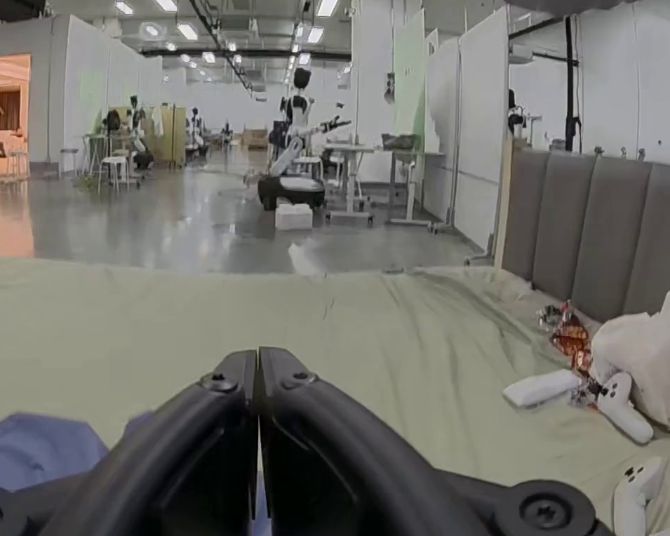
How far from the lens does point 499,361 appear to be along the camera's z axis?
0.667m

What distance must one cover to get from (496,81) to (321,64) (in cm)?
473.1

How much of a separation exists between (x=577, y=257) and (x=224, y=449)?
36.90 inches

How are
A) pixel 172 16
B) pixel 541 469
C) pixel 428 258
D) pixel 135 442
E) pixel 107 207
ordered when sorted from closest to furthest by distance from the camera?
pixel 135 442
pixel 541 469
pixel 428 258
pixel 107 207
pixel 172 16

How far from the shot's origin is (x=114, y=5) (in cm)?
542.2

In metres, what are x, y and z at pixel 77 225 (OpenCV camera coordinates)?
(-2.301, -0.296, 3.072)

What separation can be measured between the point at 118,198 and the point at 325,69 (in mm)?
4255

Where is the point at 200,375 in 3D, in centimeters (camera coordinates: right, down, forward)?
(-20.1, 17.4, 58.9)

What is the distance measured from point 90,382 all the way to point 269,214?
356.0 cm

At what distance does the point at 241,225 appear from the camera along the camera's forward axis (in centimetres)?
351.9

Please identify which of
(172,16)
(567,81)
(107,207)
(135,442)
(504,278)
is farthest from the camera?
(172,16)

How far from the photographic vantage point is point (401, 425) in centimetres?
52.1

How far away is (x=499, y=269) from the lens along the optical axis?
1.151 metres

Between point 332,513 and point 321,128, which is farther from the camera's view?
point 321,128

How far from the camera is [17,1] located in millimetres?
3956

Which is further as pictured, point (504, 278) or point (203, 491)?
point (504, 278)

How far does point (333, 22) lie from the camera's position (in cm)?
627.2

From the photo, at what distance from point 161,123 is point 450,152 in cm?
493.7

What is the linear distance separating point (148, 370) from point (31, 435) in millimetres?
222

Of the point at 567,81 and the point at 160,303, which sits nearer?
the point at 160,303

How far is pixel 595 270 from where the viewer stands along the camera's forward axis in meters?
0.762

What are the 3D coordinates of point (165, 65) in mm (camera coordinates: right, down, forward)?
(-3042, -3626, 6114)

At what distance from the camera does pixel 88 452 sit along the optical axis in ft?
1.242
